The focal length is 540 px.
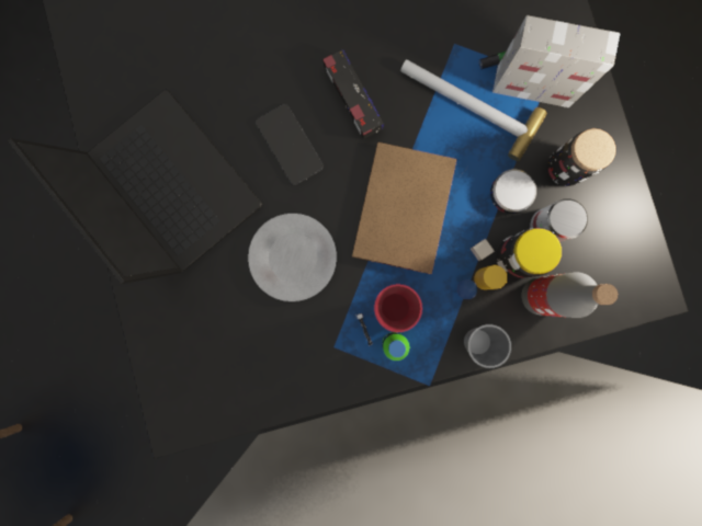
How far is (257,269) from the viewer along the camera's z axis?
109.3 cm

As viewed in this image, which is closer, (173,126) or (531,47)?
(531,47)

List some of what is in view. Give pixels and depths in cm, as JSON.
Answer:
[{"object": "hammer", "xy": [482, 109], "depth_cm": 109.1}, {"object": "ball", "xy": [466, 289], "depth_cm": 105.3}, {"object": "can", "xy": [512, 191], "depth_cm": 106.8}, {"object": "bottle", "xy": [566, 295], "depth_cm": 87.6}]

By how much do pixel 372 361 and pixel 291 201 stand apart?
0.37 meters

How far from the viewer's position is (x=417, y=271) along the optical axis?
3.585ft

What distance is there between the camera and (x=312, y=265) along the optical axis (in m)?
1.10

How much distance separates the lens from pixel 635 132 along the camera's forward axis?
6.597ft

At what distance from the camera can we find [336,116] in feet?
3.69

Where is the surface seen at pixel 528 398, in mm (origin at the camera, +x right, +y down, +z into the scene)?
(473, 362, 1446)

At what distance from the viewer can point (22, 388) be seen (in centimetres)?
200.6

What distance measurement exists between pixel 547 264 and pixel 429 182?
284mm

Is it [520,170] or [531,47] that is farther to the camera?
[520,170]

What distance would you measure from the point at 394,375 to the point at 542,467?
0.31 m

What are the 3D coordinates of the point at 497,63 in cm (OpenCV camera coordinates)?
(29.9, -40.9, 110.6)

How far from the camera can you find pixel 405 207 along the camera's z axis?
1086 millimetres

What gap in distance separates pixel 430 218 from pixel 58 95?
1.72 metres

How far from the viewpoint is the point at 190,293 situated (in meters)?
1.11
